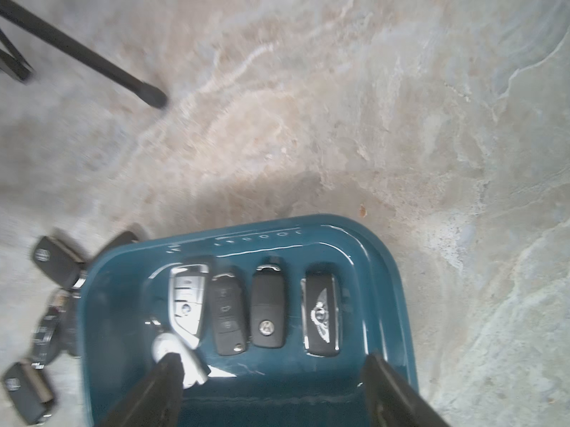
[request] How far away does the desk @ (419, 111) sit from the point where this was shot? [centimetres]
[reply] 23.2
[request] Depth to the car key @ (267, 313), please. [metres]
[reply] 0.213
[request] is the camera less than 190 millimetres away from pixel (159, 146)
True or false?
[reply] False
